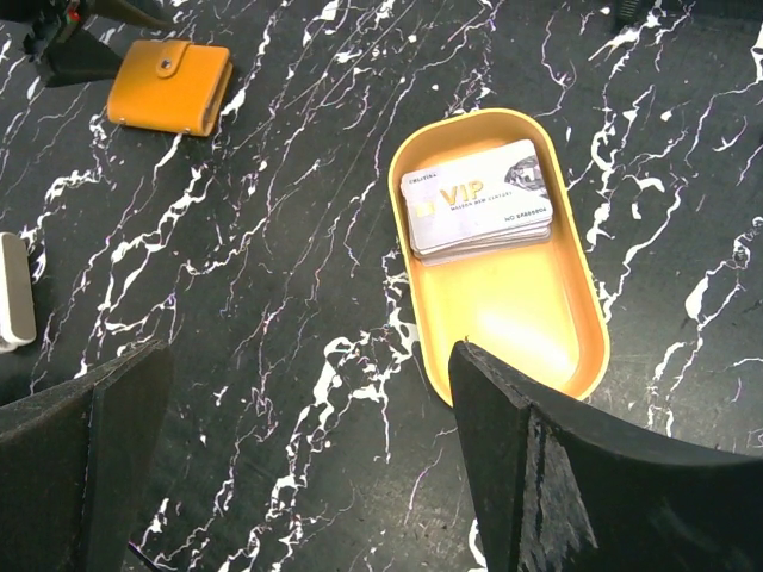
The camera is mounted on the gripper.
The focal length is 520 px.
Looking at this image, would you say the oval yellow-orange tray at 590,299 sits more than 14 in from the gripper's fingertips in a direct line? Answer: No.
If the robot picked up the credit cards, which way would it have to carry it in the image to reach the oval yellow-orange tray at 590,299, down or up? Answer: down
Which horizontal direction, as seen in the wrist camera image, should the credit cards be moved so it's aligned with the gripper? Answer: left
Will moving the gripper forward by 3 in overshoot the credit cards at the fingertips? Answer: No.
